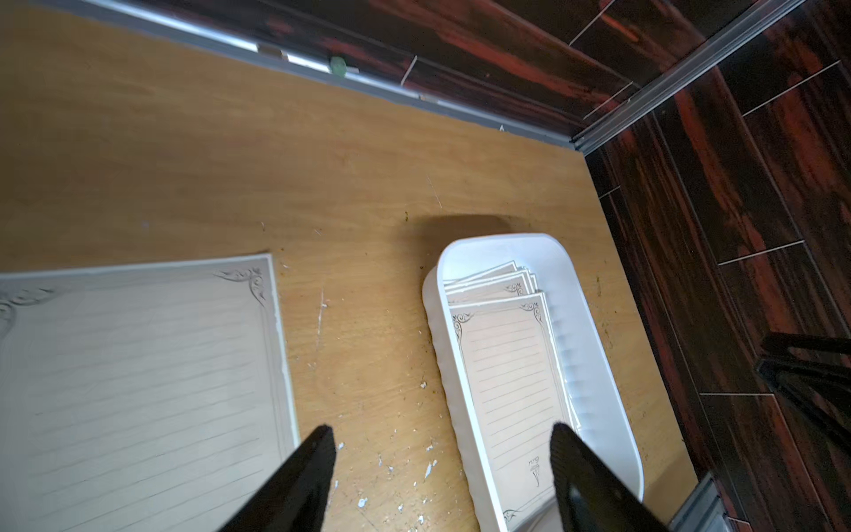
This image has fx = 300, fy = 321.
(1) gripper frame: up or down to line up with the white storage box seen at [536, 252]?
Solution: In the gripper's frame, the vertical direction toward the white storage box seen at [536, 252] is down.
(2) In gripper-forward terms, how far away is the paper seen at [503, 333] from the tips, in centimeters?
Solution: Projected onto the approach axis, the distance from the fingertips to the paper seen at [503, 333] comes to 27.6 cm.
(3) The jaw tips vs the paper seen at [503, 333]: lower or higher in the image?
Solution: In the image, the jaw tips appear lower than the paper seen at [503, 333].
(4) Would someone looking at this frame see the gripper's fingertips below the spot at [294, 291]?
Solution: Yes.
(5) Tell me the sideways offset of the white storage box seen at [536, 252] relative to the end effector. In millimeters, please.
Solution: The TCP must translate sideways to align with the white storage box seen at [536, 252], by 150 mm to the right.
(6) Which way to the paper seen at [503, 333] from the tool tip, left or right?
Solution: The side of the gripper that the paper seen at [503, 333] is on is the right.
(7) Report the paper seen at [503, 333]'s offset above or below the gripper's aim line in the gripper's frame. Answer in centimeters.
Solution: The up/down offset of the paper seen at [503, 333] from the tool axis, in the tool frame, is 17.9 cm down.
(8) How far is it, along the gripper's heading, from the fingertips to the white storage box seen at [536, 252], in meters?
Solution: The along-axis distance from the fingertips to the white storage box seen at [536, 252] works out to 0.344 m.
